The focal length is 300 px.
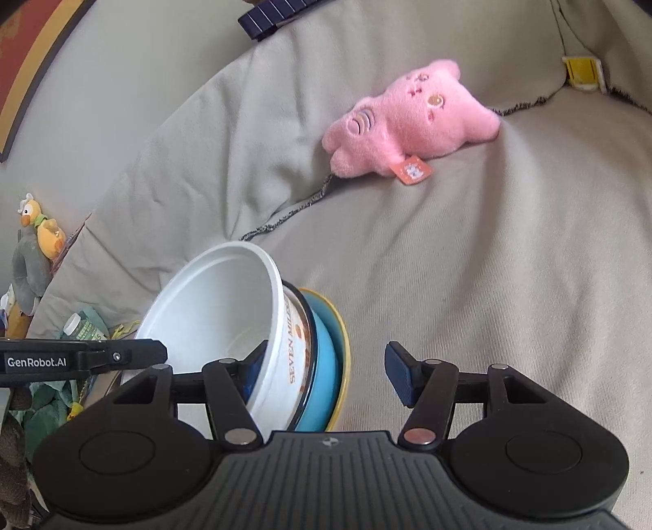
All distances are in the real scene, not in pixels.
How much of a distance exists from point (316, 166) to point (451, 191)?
249 millimetres

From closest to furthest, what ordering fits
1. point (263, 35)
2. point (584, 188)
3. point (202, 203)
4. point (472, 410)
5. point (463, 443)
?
point (463, 443)
point (472, 410)
point (584, 188)
point (263, 35)
point (202, 203)

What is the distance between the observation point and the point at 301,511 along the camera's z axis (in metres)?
0.04

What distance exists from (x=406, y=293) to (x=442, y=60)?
0.36 meters

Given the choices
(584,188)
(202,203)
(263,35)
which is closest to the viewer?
(584,188)

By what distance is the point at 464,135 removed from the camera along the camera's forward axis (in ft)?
1.08

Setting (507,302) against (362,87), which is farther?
(362,87)

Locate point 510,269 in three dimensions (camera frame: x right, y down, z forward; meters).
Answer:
(0.129, -0.004, 0.193)

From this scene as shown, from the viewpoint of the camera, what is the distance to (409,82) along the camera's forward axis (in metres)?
0.34

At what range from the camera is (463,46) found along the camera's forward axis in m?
0.35

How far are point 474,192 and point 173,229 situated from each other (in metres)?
0.54

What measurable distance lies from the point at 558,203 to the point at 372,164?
0.25 m

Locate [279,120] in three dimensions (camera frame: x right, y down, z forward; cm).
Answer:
(-8.3, -24.6, 43.6)

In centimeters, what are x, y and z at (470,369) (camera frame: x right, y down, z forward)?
(8.8, 5.9, 17.1)

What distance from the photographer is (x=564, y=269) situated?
0.17 metres

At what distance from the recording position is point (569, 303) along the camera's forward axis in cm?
15.5

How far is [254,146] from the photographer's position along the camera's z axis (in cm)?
45.3

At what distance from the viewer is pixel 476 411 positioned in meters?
0.14

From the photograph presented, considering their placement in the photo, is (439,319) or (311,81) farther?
(311,81)

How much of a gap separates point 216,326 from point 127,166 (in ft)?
1.67

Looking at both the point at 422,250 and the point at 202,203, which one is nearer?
the point at 422,250

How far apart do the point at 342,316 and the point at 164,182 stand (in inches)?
17.58

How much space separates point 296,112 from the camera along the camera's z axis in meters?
0.43
